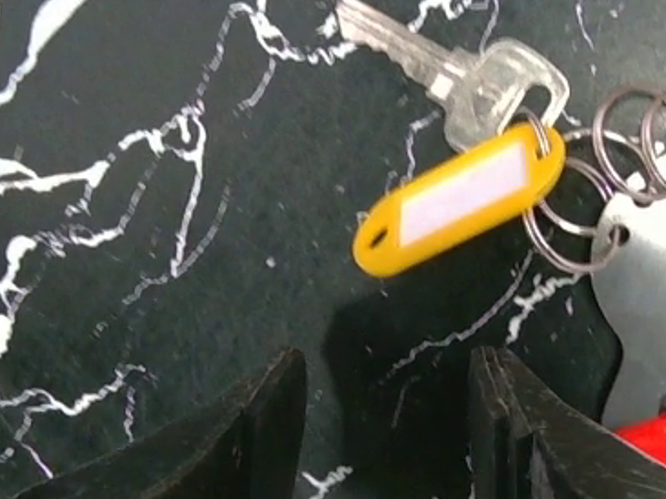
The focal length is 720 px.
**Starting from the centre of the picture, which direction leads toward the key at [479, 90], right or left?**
Right

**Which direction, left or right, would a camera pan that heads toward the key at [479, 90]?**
Right

